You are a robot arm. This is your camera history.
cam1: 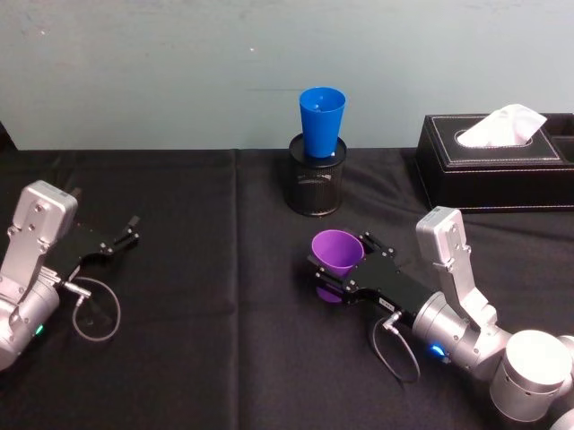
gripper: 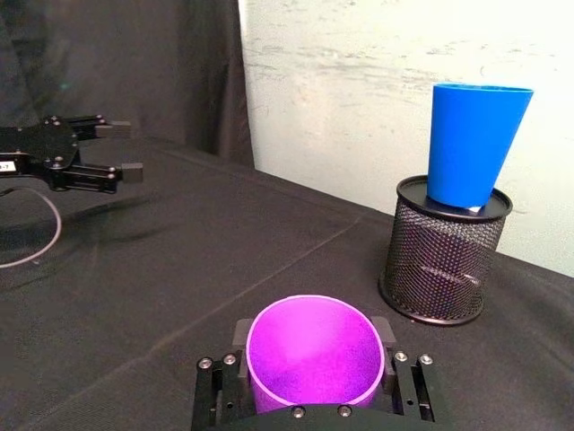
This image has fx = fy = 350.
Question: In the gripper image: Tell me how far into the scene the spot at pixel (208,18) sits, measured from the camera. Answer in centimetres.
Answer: 82

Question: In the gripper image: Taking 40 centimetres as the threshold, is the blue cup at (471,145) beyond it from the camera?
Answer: no

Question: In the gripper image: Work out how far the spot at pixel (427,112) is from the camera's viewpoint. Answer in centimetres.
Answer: 66

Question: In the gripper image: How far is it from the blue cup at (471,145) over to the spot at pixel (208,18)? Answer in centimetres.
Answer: 79

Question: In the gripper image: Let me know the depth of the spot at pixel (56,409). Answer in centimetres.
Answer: 21

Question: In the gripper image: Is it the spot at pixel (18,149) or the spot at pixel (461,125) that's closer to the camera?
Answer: spot at pixel (461,125)

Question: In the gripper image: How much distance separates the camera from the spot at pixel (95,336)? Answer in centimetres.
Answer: 26

